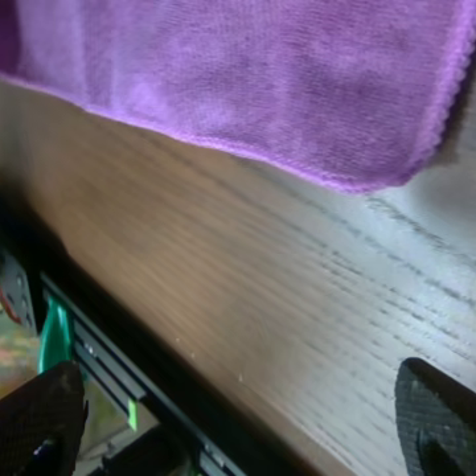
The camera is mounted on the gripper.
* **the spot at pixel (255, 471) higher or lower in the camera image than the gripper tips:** lower
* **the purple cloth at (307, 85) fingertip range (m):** 0.087
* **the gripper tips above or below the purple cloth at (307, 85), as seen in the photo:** below
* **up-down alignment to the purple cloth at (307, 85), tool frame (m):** up 0.059
